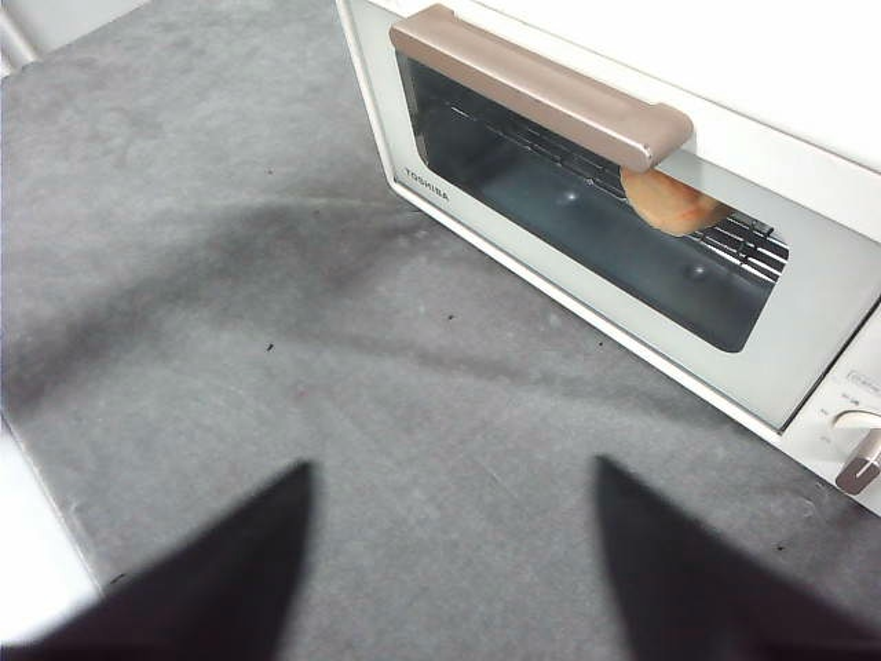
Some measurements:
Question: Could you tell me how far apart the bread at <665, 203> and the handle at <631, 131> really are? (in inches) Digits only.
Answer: 3.7

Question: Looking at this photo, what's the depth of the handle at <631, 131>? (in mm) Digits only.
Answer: 219

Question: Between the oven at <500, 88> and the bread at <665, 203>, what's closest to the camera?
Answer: oven

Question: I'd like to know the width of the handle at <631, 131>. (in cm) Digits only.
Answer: 2.4

